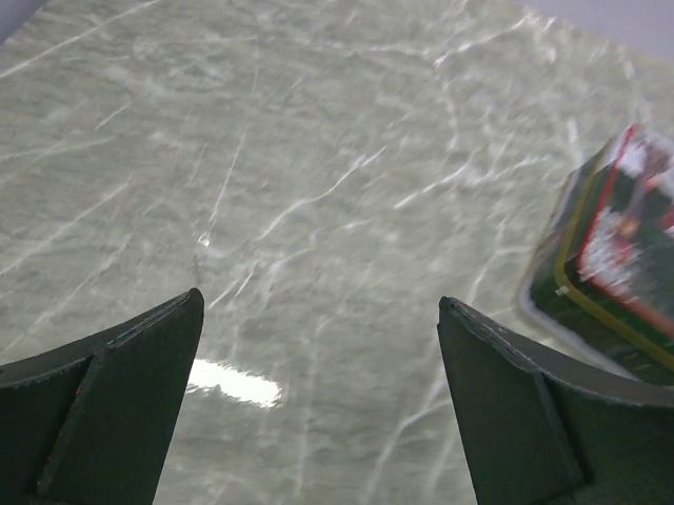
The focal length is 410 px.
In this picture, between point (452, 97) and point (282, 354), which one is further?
point (452, 97)

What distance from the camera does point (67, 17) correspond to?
321mm

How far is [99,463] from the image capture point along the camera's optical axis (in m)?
0.086

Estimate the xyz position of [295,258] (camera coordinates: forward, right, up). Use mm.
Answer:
(270, -26, -2)

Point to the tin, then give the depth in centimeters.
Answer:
[620,263], 24.1 centimeters

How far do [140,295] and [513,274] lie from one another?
0.252 meters

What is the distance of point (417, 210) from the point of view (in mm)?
309

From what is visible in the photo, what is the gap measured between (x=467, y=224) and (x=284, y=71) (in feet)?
0.644

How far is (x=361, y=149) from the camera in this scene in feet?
1.062

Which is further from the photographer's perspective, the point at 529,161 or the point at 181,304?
the point at 529,161

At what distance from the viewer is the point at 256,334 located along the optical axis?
0.799 feet

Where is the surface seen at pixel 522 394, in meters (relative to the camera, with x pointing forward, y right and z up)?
(0.082, 0.038, -0.028)

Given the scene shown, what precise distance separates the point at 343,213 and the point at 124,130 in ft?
0.537

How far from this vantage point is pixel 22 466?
0.066m

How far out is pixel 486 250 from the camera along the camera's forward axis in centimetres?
30.6

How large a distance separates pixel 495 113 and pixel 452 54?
79 millimetres

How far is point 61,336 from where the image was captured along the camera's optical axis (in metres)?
0.221
